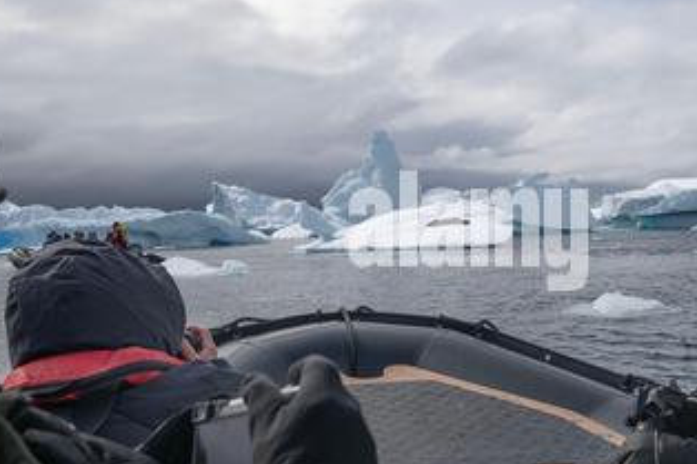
I'm trying to figure out if the inflatable zodiac boat at pixel (462,429) or the spot at pixel (87,358) is closer to the camera. Which? The spot at pixel (87,358)
Depth difference? the black rubber pontoon at pixel (431,354) vs. the spot at pixel (132,311). (in cm) 157 centimetres
Give an estimate of the distance between the inflatable zodiac boat at pixel (462,429) and the black rubber pontoon at pixel (431,354). (in cm) 97 centimetres
Given the spot at pixel (291,425) and the spot at pixel (107,269), return the one farther from the camera. The spot at pixel (107,269)
If you stretched a string from the spot at pixel (87,358) straight to the spot at pixel (291,425), how long would it be (cm)? 96 centimetres
